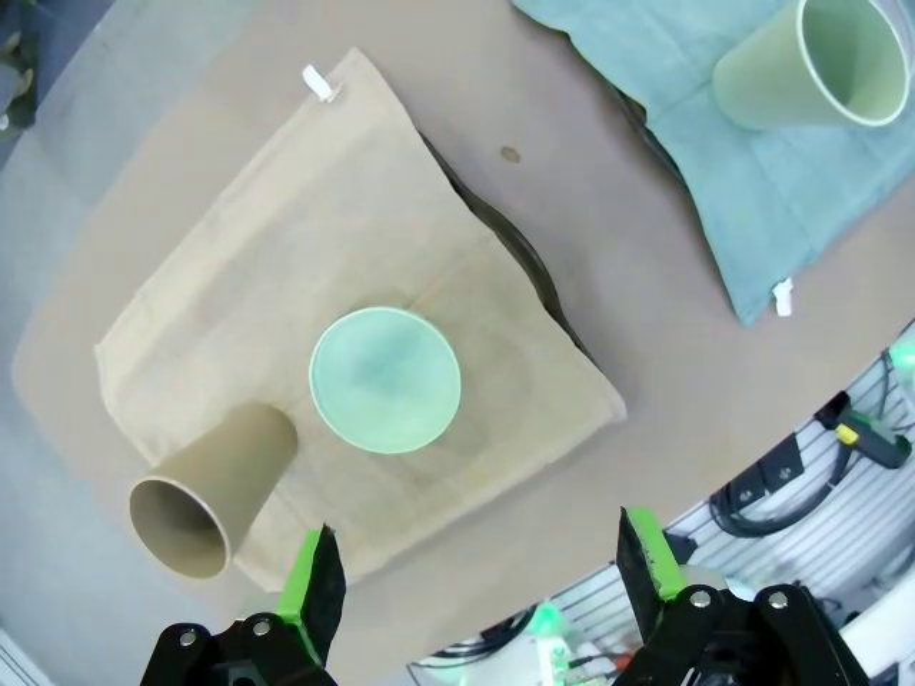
Grasp planning: width of the bowl at 383,378?
[A] 20.1 cm
[B] 11.5 cm
Answer:
B
What's the camera's distance to the bowl at 383,378?
[A] 38.1 cm
[B] 9.3 cm
[C] 23.8 cm
[D] 14.9 cm
Answer:
A
